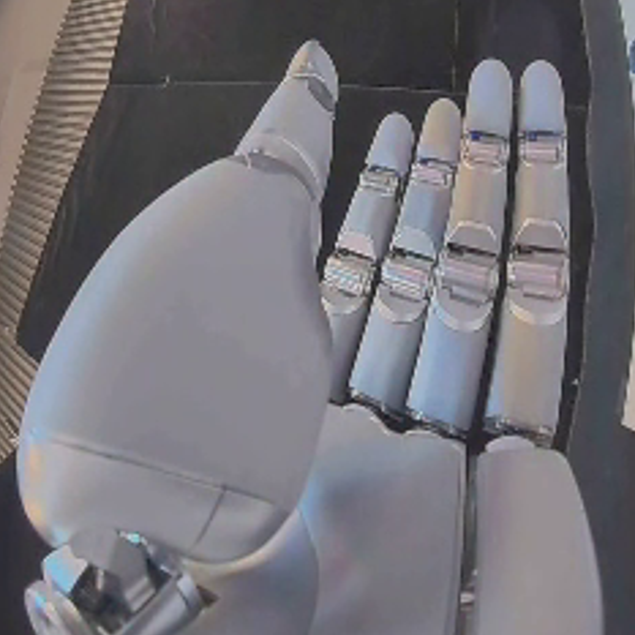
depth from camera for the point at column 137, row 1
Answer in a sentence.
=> The point at column 137, row 1 is at a depth of 0.909m.
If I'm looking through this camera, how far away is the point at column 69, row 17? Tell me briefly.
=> The point at column 69, row 17 sits 1.062m from the camera.
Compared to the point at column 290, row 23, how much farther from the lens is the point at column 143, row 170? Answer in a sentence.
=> From the viewpoint, the point at column 143, row 170 is farther than the point at column 290, row 23 by approximately 0.139m.
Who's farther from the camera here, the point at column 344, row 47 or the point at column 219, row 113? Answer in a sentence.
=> Of the two, the point at column 344, row 47 and the point at column 219, row 113, the farther is the point at column 219, row 113.
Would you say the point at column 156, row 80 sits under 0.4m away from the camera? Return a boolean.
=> False
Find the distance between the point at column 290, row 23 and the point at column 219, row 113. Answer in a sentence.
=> The point at column 290, row 23 and the point at column 219, row 113 sit about 0.243m from each other.
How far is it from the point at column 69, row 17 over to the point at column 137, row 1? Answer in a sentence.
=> From the point at column 69, row 17 to the point at column 137, row 1 it is 0.479m.
